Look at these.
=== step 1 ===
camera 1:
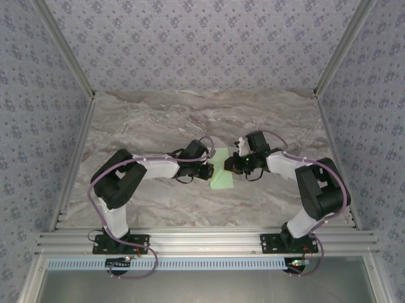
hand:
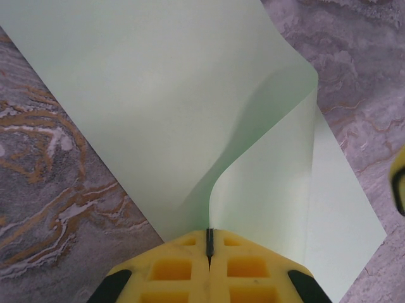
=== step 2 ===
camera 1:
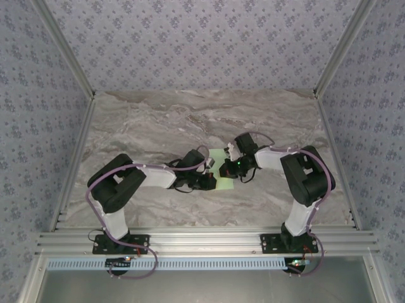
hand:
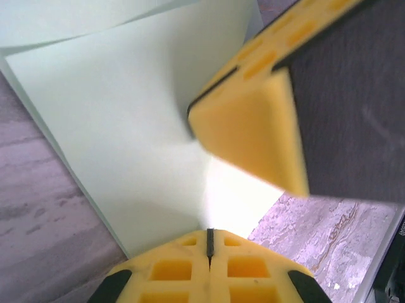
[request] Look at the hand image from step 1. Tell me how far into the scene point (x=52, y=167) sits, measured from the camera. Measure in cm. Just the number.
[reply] 7.7
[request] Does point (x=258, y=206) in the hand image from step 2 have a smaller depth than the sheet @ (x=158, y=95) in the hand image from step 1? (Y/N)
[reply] N
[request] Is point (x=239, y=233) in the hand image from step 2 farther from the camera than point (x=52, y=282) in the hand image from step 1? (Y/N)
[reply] Y
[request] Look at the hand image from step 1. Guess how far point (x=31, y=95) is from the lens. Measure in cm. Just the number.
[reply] 7.6
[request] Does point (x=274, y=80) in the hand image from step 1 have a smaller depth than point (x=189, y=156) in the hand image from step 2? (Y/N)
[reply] N
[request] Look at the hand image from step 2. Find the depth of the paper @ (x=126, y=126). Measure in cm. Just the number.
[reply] 7.2
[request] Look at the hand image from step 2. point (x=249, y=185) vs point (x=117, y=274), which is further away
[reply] point (x=249, y=185)
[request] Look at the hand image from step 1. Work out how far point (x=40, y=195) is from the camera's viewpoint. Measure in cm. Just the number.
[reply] 7.6
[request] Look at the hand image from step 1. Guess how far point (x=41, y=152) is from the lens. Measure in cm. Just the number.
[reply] 7.7
